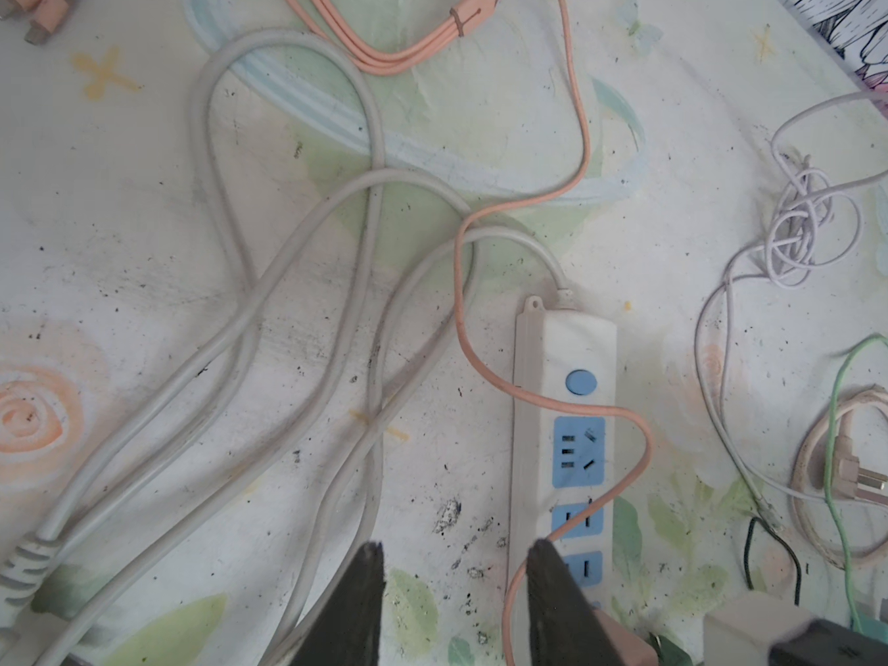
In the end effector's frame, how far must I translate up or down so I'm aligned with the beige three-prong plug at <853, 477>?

It's 166 millimetres down.

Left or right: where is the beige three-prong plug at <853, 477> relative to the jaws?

From what I can see, right.

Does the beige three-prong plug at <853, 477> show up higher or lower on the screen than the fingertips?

In the image, the beige three-prong plug at <853, 477> appears higher than the fingertips.

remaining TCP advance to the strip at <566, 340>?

The strip at <566, 340>: 144 millimetres.

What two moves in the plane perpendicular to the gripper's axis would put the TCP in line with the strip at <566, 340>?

It's 60 millimetres right and 28 millimetres down in the gripper's frame.

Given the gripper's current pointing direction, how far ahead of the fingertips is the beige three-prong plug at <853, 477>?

About 186 millimetres along the axis.

